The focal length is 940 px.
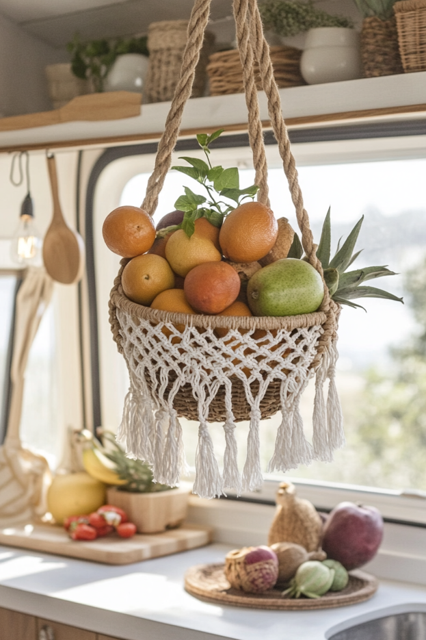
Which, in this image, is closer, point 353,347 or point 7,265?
point 7,265

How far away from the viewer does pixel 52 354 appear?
9.29 feet

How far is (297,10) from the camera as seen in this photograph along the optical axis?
1.96 metres

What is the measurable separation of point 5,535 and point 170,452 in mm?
1351

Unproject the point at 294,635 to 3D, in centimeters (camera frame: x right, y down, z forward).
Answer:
(15, 56, 166)

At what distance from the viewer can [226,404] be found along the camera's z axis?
1.14m

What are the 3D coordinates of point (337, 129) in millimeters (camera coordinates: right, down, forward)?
(282, -430, 2114)

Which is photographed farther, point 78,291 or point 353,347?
point 353,347

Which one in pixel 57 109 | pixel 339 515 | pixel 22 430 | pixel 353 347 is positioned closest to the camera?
pixel 339 515

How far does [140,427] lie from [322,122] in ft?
2.93

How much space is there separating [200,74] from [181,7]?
0.23 m

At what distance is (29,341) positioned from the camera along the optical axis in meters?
2.68

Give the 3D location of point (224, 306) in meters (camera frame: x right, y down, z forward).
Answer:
(0.01, -0.02, 1.10)

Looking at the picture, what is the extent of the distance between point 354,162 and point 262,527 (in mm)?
933

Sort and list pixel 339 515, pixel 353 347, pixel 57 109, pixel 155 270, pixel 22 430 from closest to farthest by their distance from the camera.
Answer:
pixel 155 270 < pixel 339 515 < pixel 57 109 < pixel 22 430 < pixel 353 347

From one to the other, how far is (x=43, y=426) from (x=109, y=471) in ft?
1.58

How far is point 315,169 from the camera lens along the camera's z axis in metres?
2.36

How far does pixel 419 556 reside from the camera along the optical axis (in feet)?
6.88

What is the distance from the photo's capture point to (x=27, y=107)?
259cm

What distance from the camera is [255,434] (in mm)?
1169

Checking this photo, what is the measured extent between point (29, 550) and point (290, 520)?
0.72 m

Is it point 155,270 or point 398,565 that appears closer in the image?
point 155,270

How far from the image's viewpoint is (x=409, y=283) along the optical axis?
18.5 feet
